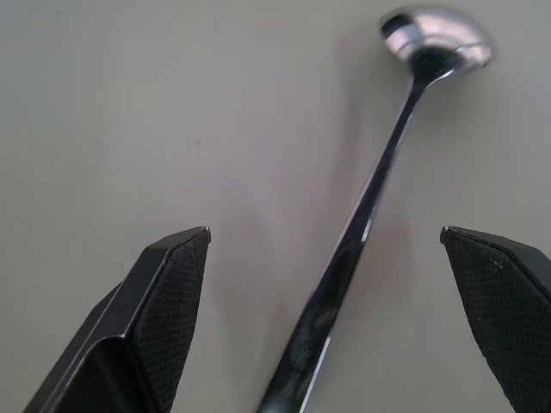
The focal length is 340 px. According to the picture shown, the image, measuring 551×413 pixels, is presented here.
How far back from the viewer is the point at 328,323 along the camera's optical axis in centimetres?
10.3

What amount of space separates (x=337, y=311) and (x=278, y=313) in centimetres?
1.9

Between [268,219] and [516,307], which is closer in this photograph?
[516,307]

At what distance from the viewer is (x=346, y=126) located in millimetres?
127

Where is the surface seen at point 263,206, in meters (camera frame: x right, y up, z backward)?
(-0.003, 0.000, -0.120)

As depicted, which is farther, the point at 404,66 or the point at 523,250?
the point at 404,66

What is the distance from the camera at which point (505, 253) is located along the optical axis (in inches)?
2.90

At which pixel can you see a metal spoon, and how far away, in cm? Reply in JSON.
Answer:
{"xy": [378, 181], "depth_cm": 11.7}

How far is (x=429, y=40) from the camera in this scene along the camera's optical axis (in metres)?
0.13

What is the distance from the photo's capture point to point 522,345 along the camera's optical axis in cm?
6.7

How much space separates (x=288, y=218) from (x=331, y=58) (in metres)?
0.07

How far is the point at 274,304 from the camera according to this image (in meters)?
0.11

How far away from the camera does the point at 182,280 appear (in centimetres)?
7.9

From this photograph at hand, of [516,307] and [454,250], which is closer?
[516,307]

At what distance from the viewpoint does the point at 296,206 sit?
11.9 centimetres

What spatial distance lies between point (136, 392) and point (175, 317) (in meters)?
0.02

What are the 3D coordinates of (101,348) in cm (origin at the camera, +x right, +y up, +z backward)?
(-2.9, -2.4, -5.6)

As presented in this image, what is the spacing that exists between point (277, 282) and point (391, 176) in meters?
0.05
